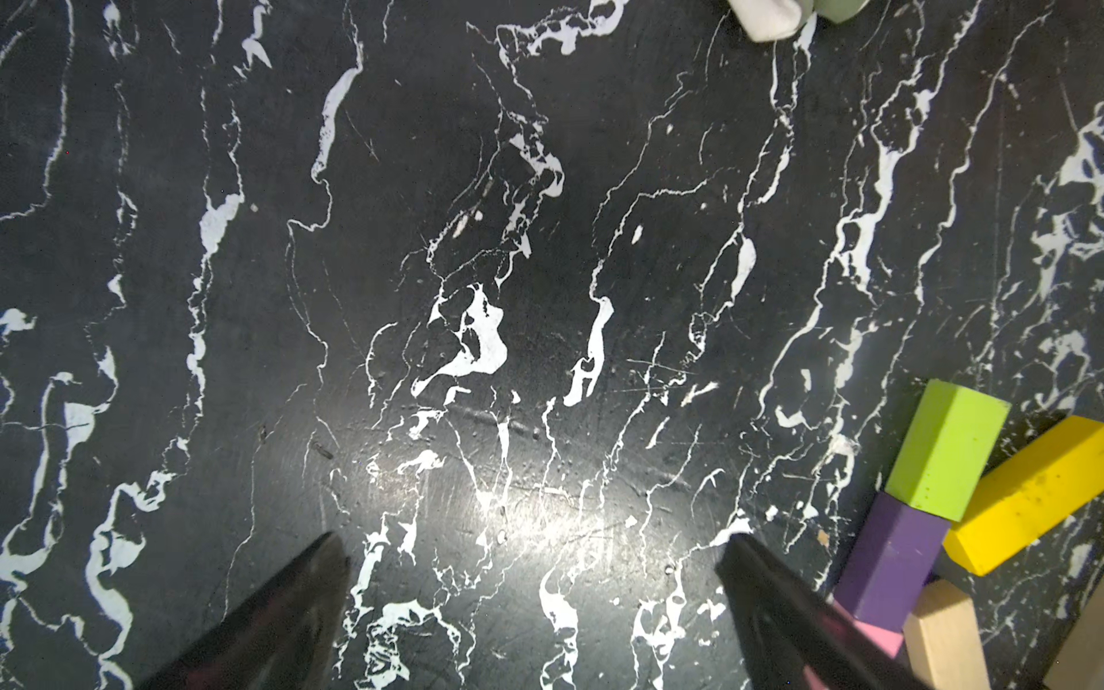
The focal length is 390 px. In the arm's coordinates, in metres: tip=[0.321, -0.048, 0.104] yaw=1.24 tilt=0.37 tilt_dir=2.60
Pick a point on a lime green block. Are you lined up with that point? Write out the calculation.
Lime green block: pixel (956, 425)
Spot straight below the gripper: (525, 426)
Gap right in the picture: about 0.208 m
Gap up in the picture: about 0.001 m
Picture right, in the arm's axes = (cos(yaw), sin(yaw)) = (cos(1.24), sin(1.24)) = (0.325, 0.946)
Picture up, in the arm's axes = (-sin(yaw), cos(yaw)) = (-0.946, 0.325)
Move = gap right * picture right + gap up * picture up = 0.208 * (0.325, 0.946) + 0.001 * (-0.946, 0.325) = (0.067, 0.197) m
New position = tip + move = (0.321, -0.048) + (0.067, 0.197) = (0.388, 0.149) m
Length of the move = sqrt(0.067^2 + 0.197^2) = 0.208 m
Lined up (within 0.02 m)? 0.208 >= 0.02, so no
